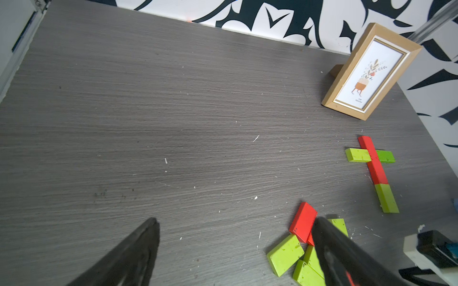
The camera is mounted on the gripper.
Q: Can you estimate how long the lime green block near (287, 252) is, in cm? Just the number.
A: 6.2
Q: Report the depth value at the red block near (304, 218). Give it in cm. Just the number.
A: 29.5
